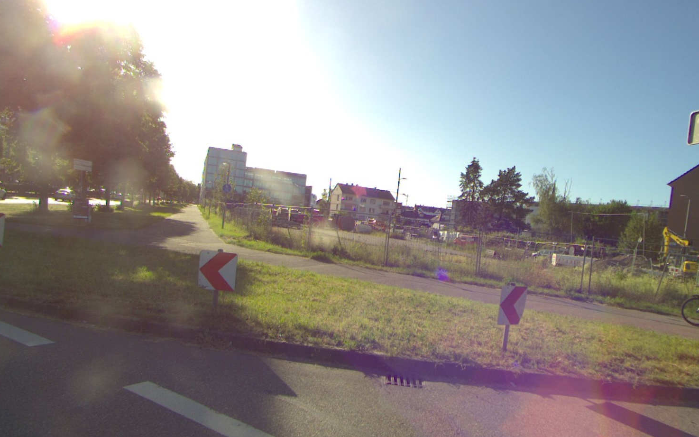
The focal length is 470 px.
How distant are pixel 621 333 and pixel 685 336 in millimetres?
2930

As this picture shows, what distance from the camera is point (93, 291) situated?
6992mm

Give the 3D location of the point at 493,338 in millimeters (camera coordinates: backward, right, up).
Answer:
(-6780, 2158, -1717)

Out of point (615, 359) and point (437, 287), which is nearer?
point (615, 359)

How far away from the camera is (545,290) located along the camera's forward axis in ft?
49.8

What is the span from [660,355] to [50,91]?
24.5 meters

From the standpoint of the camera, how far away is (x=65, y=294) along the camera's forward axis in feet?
21.9

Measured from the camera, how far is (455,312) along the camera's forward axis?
903cm

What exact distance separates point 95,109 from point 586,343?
2254 centimetres

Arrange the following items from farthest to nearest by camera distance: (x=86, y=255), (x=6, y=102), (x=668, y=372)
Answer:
(x=6, y=102)
(x=86, y=255)
(x=668, y=372)

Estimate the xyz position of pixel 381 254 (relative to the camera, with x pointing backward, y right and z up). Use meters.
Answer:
(-18.58, 1.29, -1.40)

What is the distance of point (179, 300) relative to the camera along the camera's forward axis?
272 inches

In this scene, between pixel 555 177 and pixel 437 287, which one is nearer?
pixel 437 287

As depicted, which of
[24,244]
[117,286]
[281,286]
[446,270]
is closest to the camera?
[117,286]

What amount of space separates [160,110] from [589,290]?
21.9m

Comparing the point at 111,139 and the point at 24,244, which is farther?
the point at 111,139

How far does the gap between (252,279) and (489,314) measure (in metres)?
5.18

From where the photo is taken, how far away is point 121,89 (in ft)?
85.1

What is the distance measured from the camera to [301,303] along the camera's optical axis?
820 centimetres

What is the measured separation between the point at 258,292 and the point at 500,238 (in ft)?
213

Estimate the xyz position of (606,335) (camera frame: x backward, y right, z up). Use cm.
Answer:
(-812, 465, -204)

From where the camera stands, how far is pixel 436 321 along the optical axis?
777cm

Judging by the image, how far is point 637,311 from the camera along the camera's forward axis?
1293cm
